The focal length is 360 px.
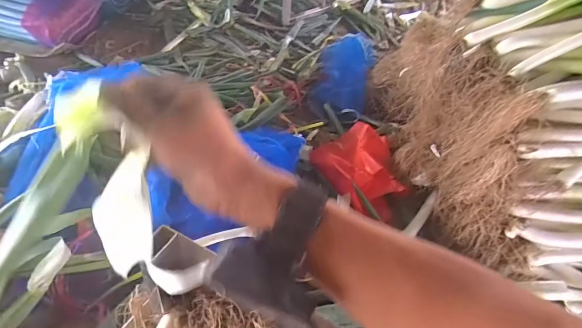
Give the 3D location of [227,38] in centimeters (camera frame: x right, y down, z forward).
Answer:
(-23.2, -45.7, 130.8)

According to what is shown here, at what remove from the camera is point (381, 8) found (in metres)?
1.610

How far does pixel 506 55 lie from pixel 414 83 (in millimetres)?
213

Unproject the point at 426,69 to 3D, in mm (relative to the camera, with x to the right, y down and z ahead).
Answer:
(323, -225, 853)

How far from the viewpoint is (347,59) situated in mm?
1201

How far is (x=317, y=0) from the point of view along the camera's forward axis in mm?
1570

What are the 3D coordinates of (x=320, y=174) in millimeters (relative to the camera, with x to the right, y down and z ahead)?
(73, 26, 892)

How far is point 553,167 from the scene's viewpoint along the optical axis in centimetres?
70.6

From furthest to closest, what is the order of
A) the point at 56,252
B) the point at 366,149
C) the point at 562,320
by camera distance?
1. the point at 366,149
2. the point at 56,252
3. the point at 562,320

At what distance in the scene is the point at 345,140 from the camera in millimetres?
973

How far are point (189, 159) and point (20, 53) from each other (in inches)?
52.73

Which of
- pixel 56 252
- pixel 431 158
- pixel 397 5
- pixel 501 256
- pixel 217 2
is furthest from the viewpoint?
pixel 397 5

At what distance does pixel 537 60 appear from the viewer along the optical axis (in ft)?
2.274

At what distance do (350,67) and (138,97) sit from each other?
0.973 metres

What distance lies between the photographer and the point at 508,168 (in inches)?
26.81

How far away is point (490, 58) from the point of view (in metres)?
0.740

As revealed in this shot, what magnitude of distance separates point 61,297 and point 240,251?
1.896 ft

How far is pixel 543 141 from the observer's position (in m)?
0.676

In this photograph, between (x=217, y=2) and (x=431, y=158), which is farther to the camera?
(x=217, y=2)

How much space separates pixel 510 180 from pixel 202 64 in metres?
0.951

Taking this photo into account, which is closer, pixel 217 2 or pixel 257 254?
pixel 257 254

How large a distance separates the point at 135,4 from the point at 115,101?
4.646 feet
